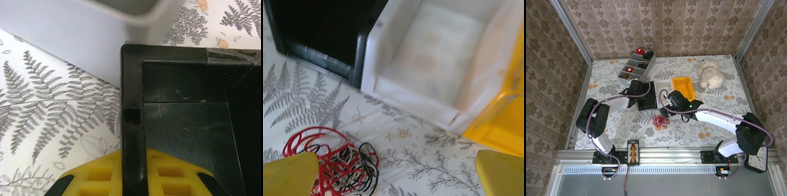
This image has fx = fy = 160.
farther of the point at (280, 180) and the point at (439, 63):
point at (439, 63)
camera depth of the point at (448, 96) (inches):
8.2
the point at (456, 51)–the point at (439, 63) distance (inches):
1.2
